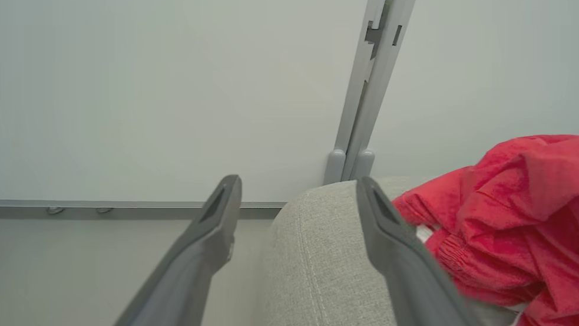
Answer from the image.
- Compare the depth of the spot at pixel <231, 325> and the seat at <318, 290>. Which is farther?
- the spot at pixel <231, 325>
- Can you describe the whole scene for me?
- Two gripper fingers point toward a rounded beige-grey fabric surface, with a crumpled red cloth item lying on the right. Behind it are large pale panels with metal framing, and a plain grey area sits at the lower left.
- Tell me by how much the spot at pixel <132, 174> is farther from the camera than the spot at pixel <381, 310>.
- approximately 376 mm
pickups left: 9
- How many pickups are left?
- There are 9 pickups left.
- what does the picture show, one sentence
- A gripper's view of a grey upholstered surface with a bunched-up red garment on the right and white panels behind.
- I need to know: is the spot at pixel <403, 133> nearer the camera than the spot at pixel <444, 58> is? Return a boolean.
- false
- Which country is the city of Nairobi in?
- Kenya
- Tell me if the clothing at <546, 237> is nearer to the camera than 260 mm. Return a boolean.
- true
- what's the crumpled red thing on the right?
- It's a bunched-up piece of red fabric that looks like a garment.
